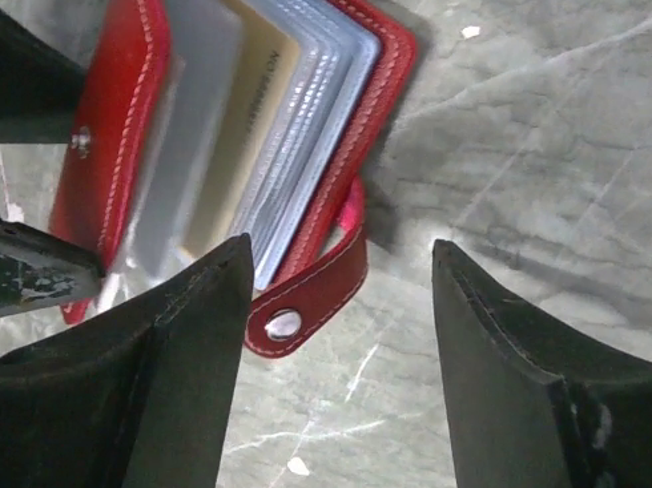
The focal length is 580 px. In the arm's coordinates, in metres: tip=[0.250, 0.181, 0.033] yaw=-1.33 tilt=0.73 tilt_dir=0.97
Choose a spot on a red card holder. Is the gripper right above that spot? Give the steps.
Red card holder: pixel (314, 287)
Spot straight below the gripper: (348, 244)
Gap right in the picture ~ -0.003 m
Gap up in the picture ~ -0.009 m
Picture right, in the arm's axes = (cos(yaw), sin(yaw)) = (cos(-1.33), sin(-1.33)) = (0.238, -0.971)
Picture up, in the arm's axes = (-sin(yaw), cos(yaw)) = (0.971, 0.238)
Move = gap right * picture right + gap up * picture up = -0.003 * (0.238, -0.971) + (-0.009) * (0.971, 0.238) = (-0.009, 0.001) m
New position = tip + move = (0.250, 0.181) + (-0.009, 0.001) = (0.241, 0.182) m
Distance to move = sqrt((-0.009)**2 + 0.001**2) = 0.009 m
Lined up (within 0.02 m)? 0.009 < 0.02, so yes
